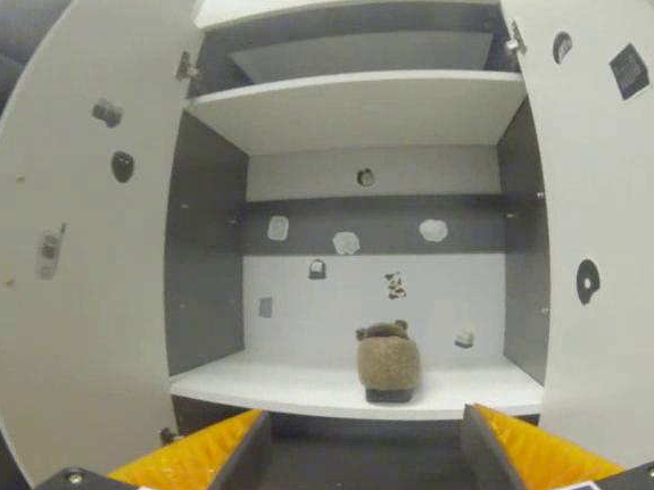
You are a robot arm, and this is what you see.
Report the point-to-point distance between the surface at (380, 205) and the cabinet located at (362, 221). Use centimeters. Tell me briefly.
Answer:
It's about 4.8 centimeters.
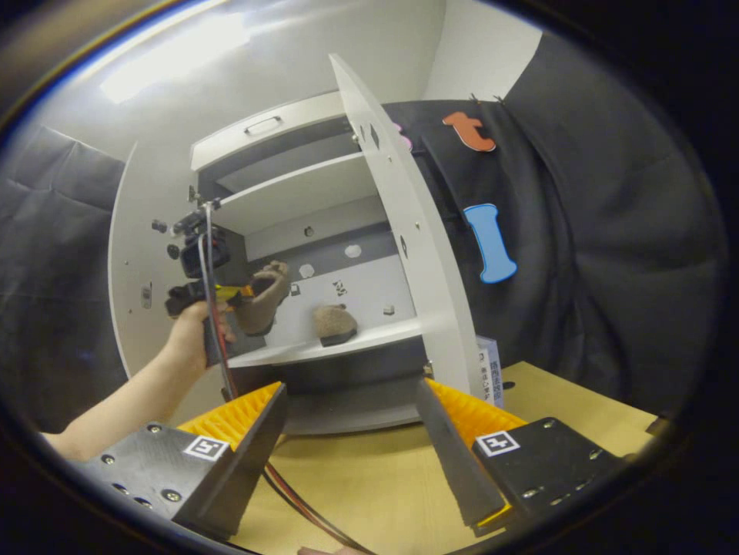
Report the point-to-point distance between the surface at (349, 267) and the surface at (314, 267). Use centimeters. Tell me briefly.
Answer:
It's about 11.3 centimeters.
